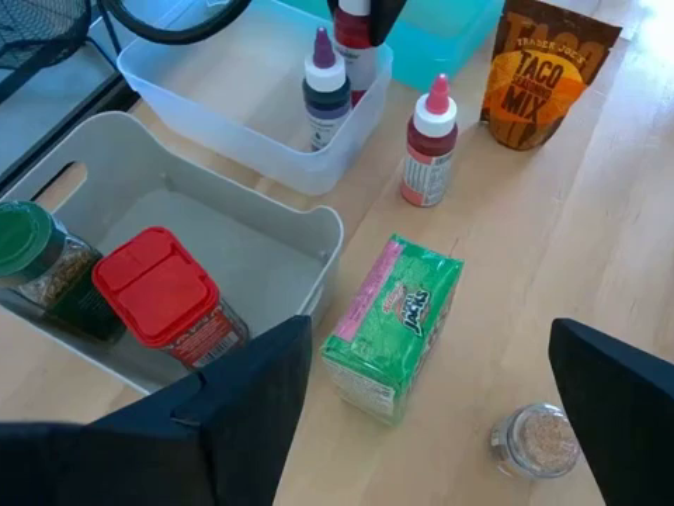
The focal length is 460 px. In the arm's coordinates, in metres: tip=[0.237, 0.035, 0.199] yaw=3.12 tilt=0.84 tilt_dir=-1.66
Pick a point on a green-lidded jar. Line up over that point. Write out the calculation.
Green-lidded jar: pixel (16, 250)
Going straight down, the gripper lands at: (381, 439)
Gap right in the picture ≈ -0.187 m
Gap up in the picture ≈ 0.072 m
Picture right, in the arm's axes = (cos(yaw), sin(yaw)) = (cos(3.12), sin(3.12)) = (-1.000, 0.022)
Picture up, in the arm's axes = (-sin(yaw), cos(yaw)) = (-0.022, -1.000)
Move = gap right × picture right + gap up × picture up = -0.187 × (-1.000, 0.022) + 0.072 × (-0.022, -1.000) = (0.185, -0.076) m
Target = tip + move = (0.237, 0.035) + (0.185, -0.076) = (0.422, -0.041) m
Length of the move = √(0.185² + (-0.076)²) = 0.200 m
Lined up before moving (within 0.02 m)? 0.200 ≥ 0.02, so no
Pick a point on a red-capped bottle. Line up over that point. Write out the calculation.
Red-capped bottle: pixel (426, 176)
Going straight down, the gripper lands at: (381, 439)
Gap right in the picture ≈ 0.029 m
Gap up in the picture ≈ 0.175 m
Picture right, in the arm's axes = (cos(yaw), sin(yaw)) = (cos(3.12), sin(3.12)) = (-1.000, 0.022)
Picture up, in the arm's axes = (-sin(yaw), cos(yaw)) = (-0.022, -1.000)
Move = gap right × picture right + gap up × picture up = 0.029 × (-1.000, 0.022) + 0.175 × (-0.022, -1.000) = (-0.033, -0.174) m
Target = tip + move = (0.237, 0.035) + (-0.033, -0.174) = (0.204, -0.139) m
Length of the move = √((-0.033)² + (-0.174)²) = 0.177 m
Lined up before moving (within 0.02 m)? 0.177 ≥ 0.02, so no
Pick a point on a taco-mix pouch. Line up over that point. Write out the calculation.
Taco-mix pouch: pixel (553, 42)
Going straight down, the gripper lands at: (381, 439)
Gap right in the picture ≈ 0.114 m
Gap up in the picture ≈ 0.247 m
Picture right, in the arm's axes = (cos(yaw), sin(yaw)) = (cos(3.12), sin(3.12)) = (-1.000, 0.022)
Picture up, in the arm's axes = (-sin(yaw), cos(yaw)) = (-0.022, -1.000)
Move = gap right × picture right + gap up × picture up = 0.114 × (-1.000, 0.022) + 0.247 × (-0.022, -1.000) = (-0.119, -0.244) m
Target = tip + move = (0.237, 0.035) + (-0.119, -0.244) = (0.118, -0.209) m
Length of the move = √((-0.119)² + (-0.244)²) = 0.271 m
Lined up before moving (within 0.02 m)? 0.271 ≥ 0.02, so no
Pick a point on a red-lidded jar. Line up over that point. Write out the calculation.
Red-lidded jar: pixel (156, 287)
Going straight down, the gripper lands at: (381, 439)
Gap right in the picture ≈ -0.126 m
Gap up in the picture ≈ 0.065 m
Picture right, in the arm's axes = (cos(yaw), sin(yaw)) = (cos(3.12), sin(3.12)) = (-1.000, 0.022)
Picture up, in the arm's axes = (-sin(yaw), cos(yaw)) = (-0.022, -1.000)
Move = gap right × picture right + gap up × picture up = -0.126 × (-1.000, 0.022) + 0.065 × (-0.022, -1.000) = (0.125, -0.068) m
Target = tip + move = (0.237, 0.035) + (0.125, -0.068) = (0.362, -0.033) m
Length of the move = √(0.125² + (-0.068)²) = 0.142 m
Lined up before moving (within 0.02 m)? 0.142 ≥ 0.02, so no
